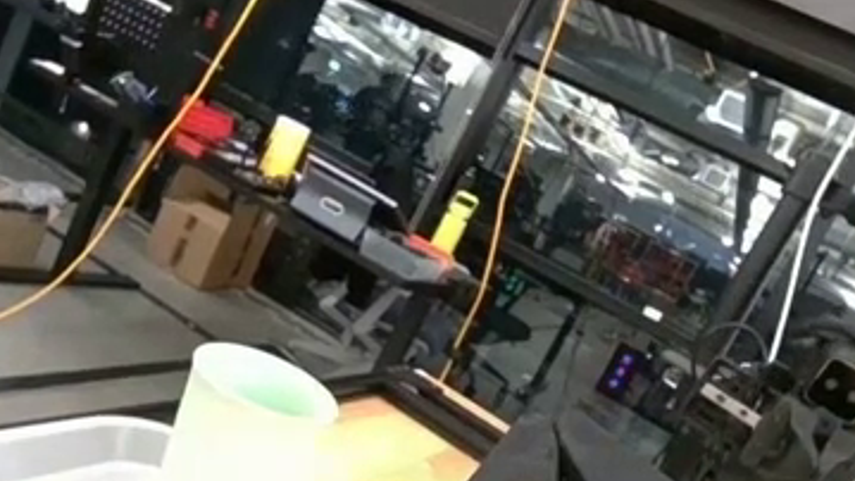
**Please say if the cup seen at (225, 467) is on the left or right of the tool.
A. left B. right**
A

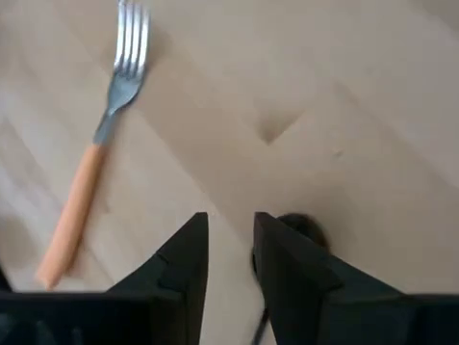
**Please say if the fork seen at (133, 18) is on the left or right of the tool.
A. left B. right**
A

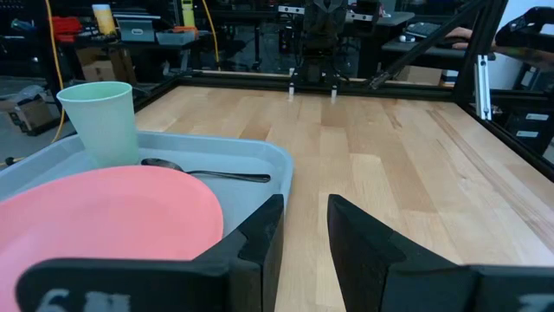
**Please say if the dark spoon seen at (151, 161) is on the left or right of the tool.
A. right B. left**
B

